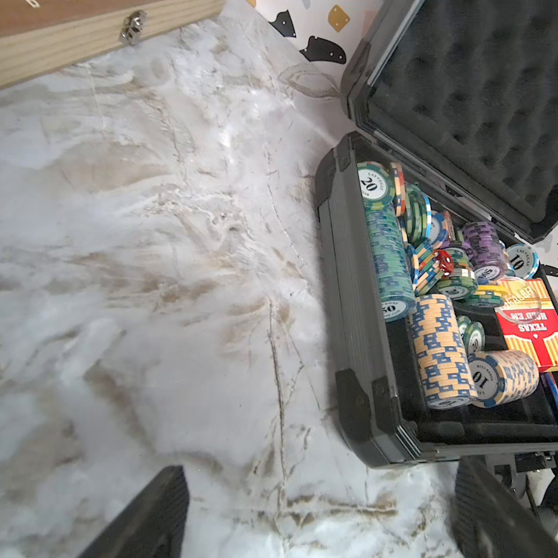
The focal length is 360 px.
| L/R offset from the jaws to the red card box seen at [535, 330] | Right: 20.7 cm |
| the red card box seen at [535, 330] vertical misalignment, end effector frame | Down: 11.5 cm |
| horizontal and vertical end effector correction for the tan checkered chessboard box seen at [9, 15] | Left: 13.6 cm and up: 11.2 cm |
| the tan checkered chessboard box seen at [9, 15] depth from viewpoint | 15.6 cm |
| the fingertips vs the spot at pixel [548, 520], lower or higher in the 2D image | Higher |
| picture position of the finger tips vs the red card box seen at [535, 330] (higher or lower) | Lower |
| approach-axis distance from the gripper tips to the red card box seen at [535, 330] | 23.0 cm |
